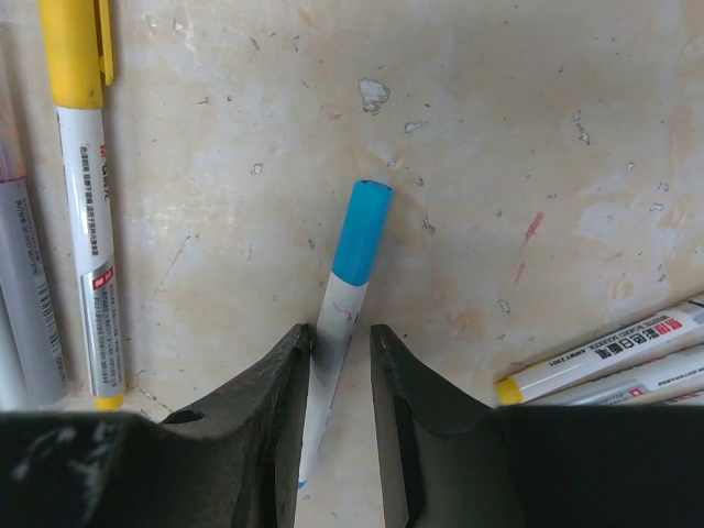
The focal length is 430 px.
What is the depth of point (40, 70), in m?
0.111
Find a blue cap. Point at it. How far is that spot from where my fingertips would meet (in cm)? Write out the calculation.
Where the fingertips would meet: at (341, 326), depth ≈ 14.9 cm
Blue cap: at (363, 231), depth ≈ 12.7 cm
Ahead = object depth − fingertip depth = 12.7 − 14.9 = -2.2 cm
Right of the fingertips ≈ 0.7 cm
Down from the fingertips ≈ -3.1 cm
Distance = √(ahead² + right² + down²) = √((-2.2)² + 0.7² + (-3.1)²) = 3.9 cm
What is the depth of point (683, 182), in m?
0.139
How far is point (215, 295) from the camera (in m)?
0.143
